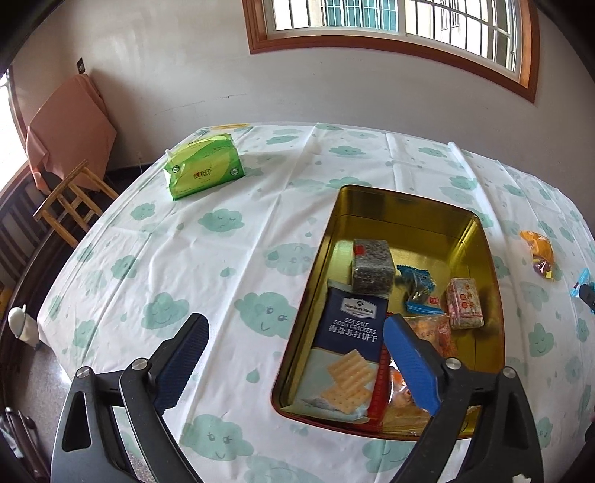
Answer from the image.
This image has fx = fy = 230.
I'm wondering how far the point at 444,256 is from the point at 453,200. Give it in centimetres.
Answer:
Around 13.2 centimetres.
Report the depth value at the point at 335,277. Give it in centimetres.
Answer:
Around 23.0 centimetres.
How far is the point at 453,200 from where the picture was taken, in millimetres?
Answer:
Around 299 millimetres.
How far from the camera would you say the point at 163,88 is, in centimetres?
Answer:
Around 107.3 centimetres.
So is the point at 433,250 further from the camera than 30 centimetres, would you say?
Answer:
No.
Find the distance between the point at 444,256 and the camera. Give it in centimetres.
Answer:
Around 23.5 centimetres.
